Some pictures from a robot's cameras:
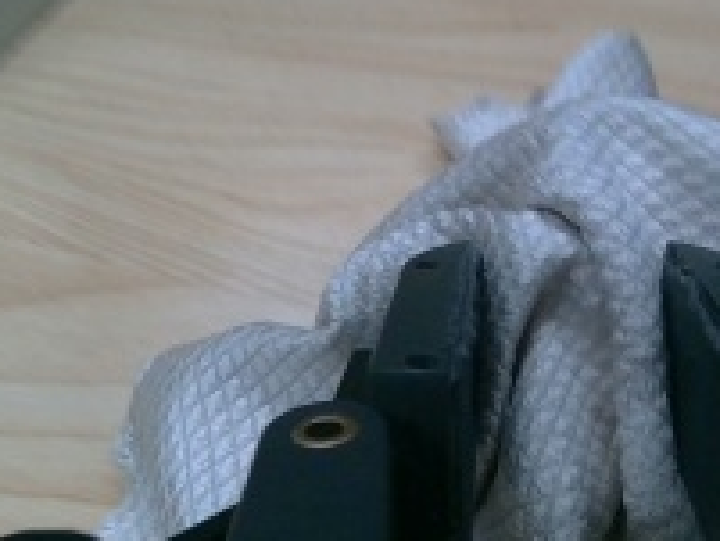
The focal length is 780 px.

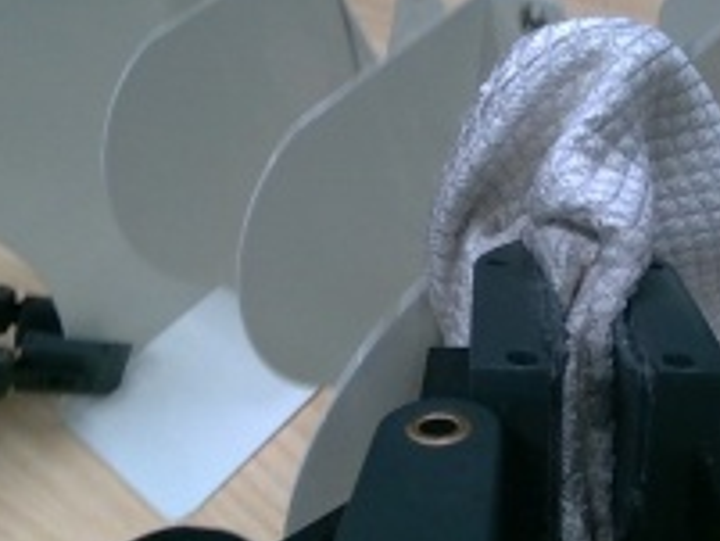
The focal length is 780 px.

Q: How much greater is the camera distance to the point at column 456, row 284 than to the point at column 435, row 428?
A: 5.0 cm
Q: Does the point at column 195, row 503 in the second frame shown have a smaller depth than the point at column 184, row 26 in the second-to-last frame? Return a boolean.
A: False
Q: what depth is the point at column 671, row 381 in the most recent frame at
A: 7.2 cm
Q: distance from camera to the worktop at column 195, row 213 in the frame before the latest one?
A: 17.5 cm
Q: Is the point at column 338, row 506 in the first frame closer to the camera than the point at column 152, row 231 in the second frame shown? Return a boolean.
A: True
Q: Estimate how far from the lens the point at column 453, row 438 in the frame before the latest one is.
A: 7.4 cm
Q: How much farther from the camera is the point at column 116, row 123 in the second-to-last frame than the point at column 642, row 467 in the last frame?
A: 12.0 cm
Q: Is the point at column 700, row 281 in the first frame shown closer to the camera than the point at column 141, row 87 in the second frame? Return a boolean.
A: True
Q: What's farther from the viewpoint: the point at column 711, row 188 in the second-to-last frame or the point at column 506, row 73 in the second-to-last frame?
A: The point at column 506, row 73 in the second-to-last frame
